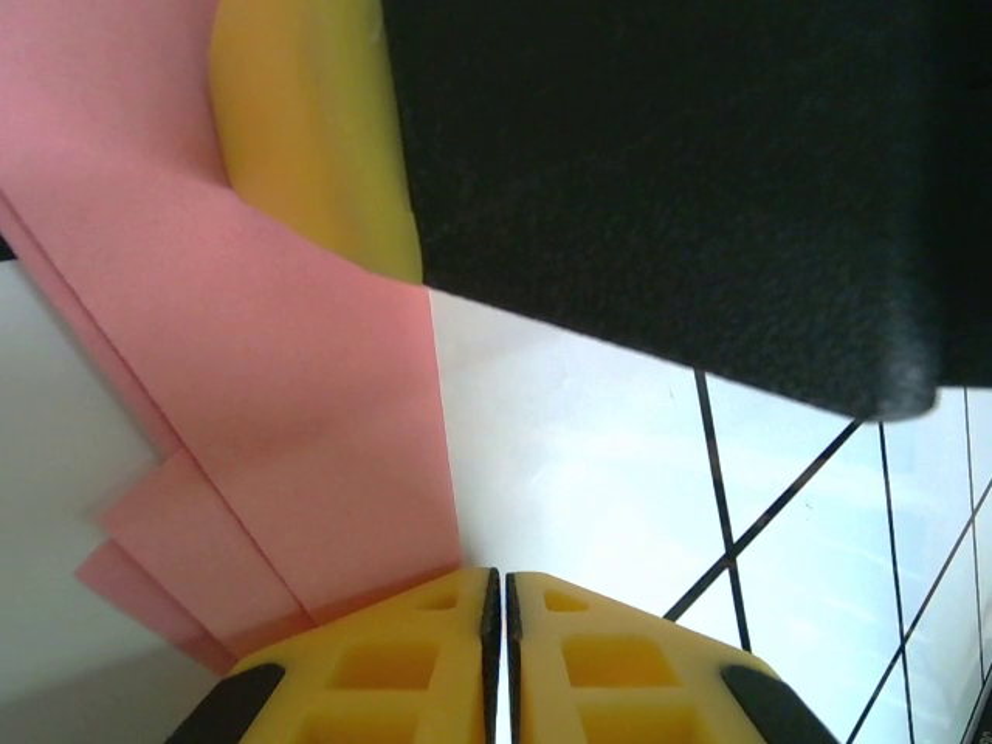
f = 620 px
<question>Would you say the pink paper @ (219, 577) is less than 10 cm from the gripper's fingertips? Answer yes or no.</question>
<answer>Yes.</answer>
